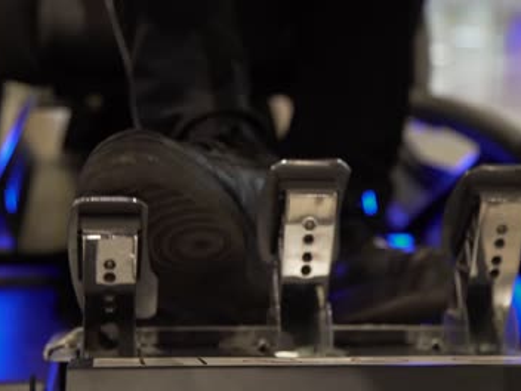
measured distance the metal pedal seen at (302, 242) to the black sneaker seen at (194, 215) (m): 0.09
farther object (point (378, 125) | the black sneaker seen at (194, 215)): point (378, 125)
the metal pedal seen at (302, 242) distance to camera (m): 1.21
